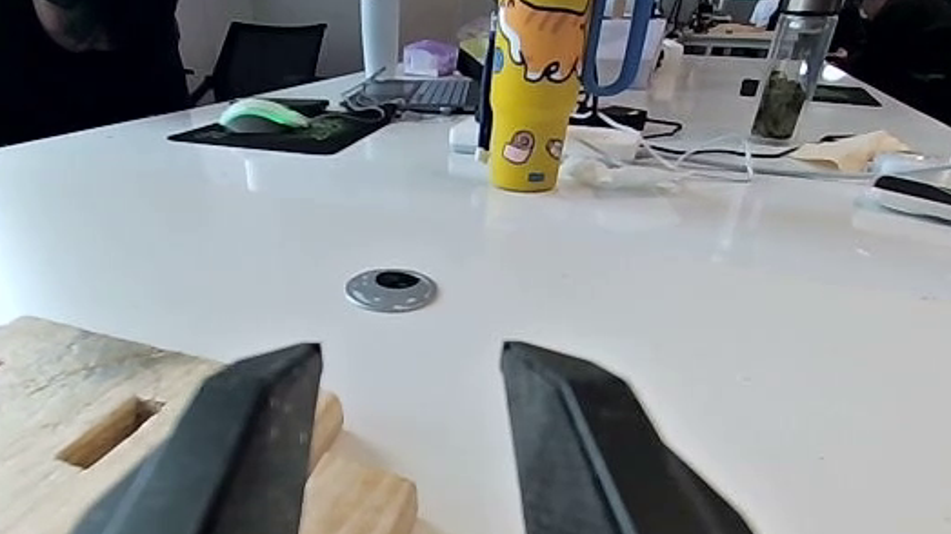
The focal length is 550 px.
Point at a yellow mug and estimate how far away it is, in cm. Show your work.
Position in the image: (551, 4)
Endpoints: (493, 57), (636, 72)
Span in the image = √((636 − 493)² + (72 − 57)²) = 144 px
True span ≈ 13.0 cm
Distance = focal length × true span / span in the image = 550 × 13.0 / 144 = 49.7 cm
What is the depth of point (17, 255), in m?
0.394
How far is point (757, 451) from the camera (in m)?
0.223
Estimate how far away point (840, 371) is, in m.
0.272
